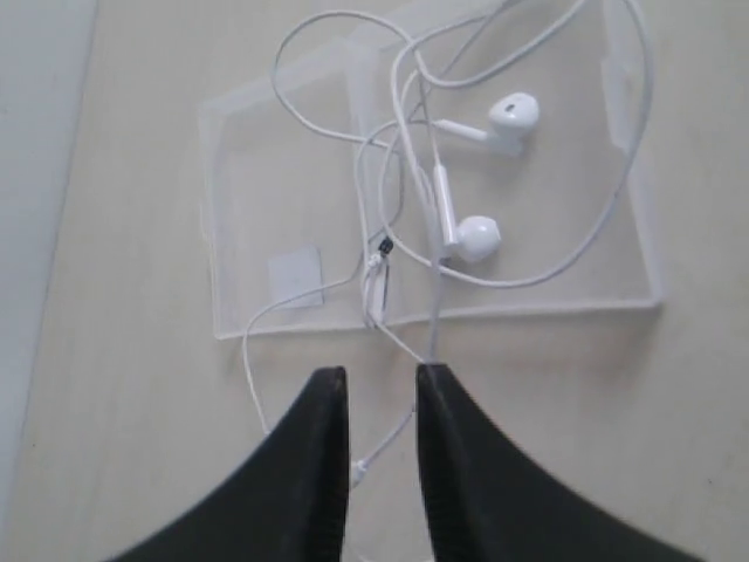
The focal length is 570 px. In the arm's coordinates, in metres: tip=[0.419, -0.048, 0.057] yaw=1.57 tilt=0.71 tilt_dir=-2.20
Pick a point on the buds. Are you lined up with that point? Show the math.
Buds: pixel (514, 117)
Going straight down, the gripper lands at: (530, 358)
Offset right in the picture ≈ -0.006 m
Offset up in the picture ≈ 0.082 m
Picture right, in the arm's axes = (cos(yaw), sin(yaw)) = (cos(1.57), sin(1.57)) = (0.001, 1.000)
Picture up, in the arm's axes = (-sin(yaw), cos(yaw)) = (-1.000, 0.001)
Move = offset right × picture right + offset up × picture up = -0.006 × (0.001, 1.000) + 0.082 × (-1.000, 0.001) = (-0.082, -0.006) m
Goal = tip + move = (0.419, -0.048) + (-0.082, -0.006) = (0.337, -0.054) m
Length of the move = √((-0.082)² + (-0.006)²) = 0.082 m
Lined up (within 0.02 m)? 0.082 ≥ 0.02, so no
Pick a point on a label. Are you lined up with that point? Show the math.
Label: pixel (295, 278)
Going straight down, the gripper lands at: (530, 358)
Offset right in the picture ≈ -0.108 m
Offset up in the picture ≈ 0.026 m
Picture right, in the arm's axes = (cos(yaw), sin(yaw)) = (cos(1.57), sin(1.57)) = (0.001, 1.000)
Picture up, in the arm's axes = (-sin(yaw), cos(yaw)) = (-1.000, 0.001)
Move = offset right × picture right + offset up × picture up = -0.108 × (0.001, 1.000) + 0.026 × (-1.000, 0.001) = (-0.026, -0.108) m
Goal = tip + move = (0.419, -0.048) + (-0.026, -0.108) = (0.393, -0.156) m
Length of the move = √((-0.026)² + (-0.108)²) = 0.111 m
Lined up (within 0.02 m)? 0.111 ≥ 0.02, so no
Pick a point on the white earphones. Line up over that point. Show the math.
White earphones: pixel (445, 199)
Going straight down, the gripper lands at: (530, 358)
Offset right in the picture ≈ -0.032 m
Offset up in the picture ≈ 0.056 m
Picture right, in the arm's axes = (cos(yaw), sin(yaw)) = (cos(1.57), sin(1.57)) = (0.001, 1.000)
Picture up, in the arm's axes = (-sin(yaw), cos(yaw)) = (-1.000, 0.001)
Move = offset right × picture right + offset up × picture up = -0.032 × (0.001, 1.000) + 0.056 × (-1.000, 0.001) = (-0.056, -0.032) m
Goal = tip + move = (0.419, -0.048) + (-0.056, -0.032) = (0.363, -0.080) m
Length of the move = √((-0.056)² + (-0.032)²) = 0.064 m
Lined up to begin with (within 0.02 m)? 0.064 ≥ 0.02, so no
